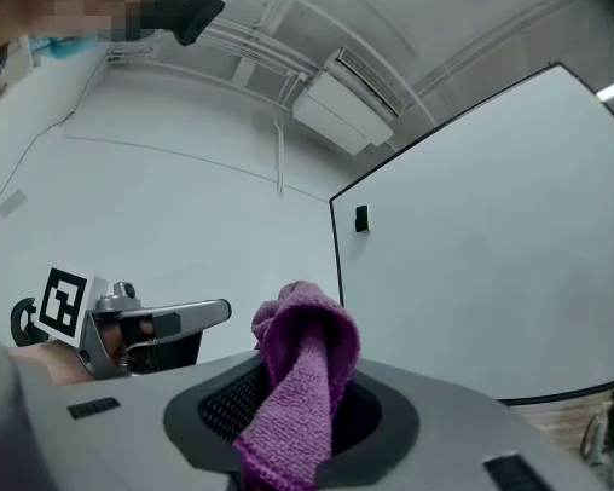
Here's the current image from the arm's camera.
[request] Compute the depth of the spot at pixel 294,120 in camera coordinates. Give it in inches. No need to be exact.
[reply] 72in.
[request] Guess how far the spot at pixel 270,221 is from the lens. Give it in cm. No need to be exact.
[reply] 122cm.
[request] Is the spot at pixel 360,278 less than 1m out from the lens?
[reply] Yes.
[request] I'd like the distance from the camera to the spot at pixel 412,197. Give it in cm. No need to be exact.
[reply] 60cm.
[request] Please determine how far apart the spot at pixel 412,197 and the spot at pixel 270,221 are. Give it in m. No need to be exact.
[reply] 0.88m.
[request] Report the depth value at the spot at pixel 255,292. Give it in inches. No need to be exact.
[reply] 39in.
